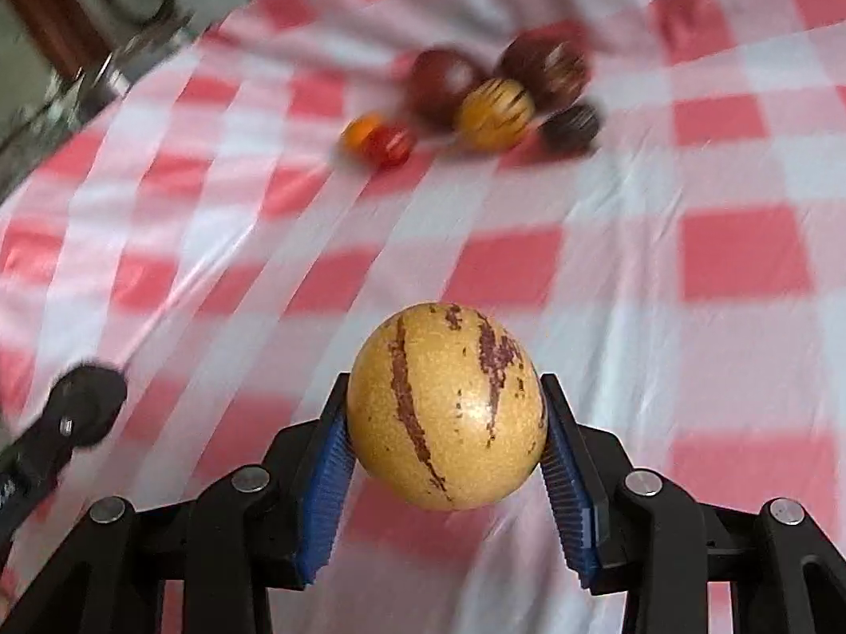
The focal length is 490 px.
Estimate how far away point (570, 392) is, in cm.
17.1
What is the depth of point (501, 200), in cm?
27.8
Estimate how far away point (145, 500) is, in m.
0.22
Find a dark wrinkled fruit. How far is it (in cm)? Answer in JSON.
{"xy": [570, 131], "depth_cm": 26.0}
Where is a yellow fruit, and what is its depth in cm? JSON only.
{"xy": [445, 415], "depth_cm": 8.9}
